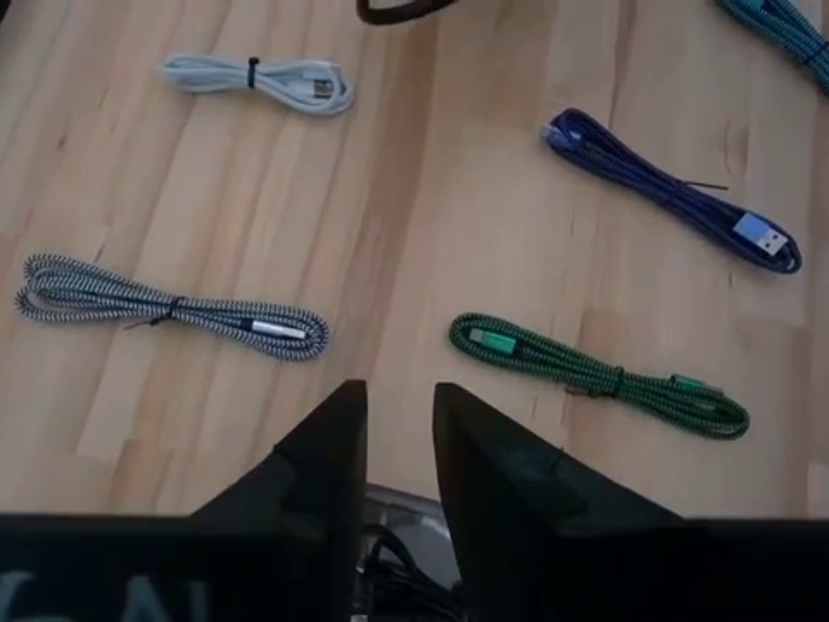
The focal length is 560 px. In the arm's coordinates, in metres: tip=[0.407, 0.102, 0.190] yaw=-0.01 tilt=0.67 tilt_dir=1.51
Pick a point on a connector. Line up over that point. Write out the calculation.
Connector: pixel (759, 234)
Where the gripper would land: (365, 469)
Error right in the image ≈ 0.234 m
Error up in the image ≈ 0.131 m
Image right, in the arm's axes = (cos(yaw), sin(yaw)) = (cos(-0.01), sin(-0.01)) = (1.000, -0.010)
Image up, in the arm's axes = (-sin(yaw), cos(yaw)) = (0.010, 1.000)
Move = error right · image right + error up · image up = 0.234 · (1.000, -0.010) + 0.131 · (0.010, 1.000) = (0.235, 0.129) m
New position = tip + move = (0.407, 0.102) + (0.235, 0.129) = (0.642, 0.231) m
Distance to move = √(0.235² + 0.129²) = 0.268 m
Lined up before moving (within 0.02 m)? 0.268 ≥ 0.02, so no
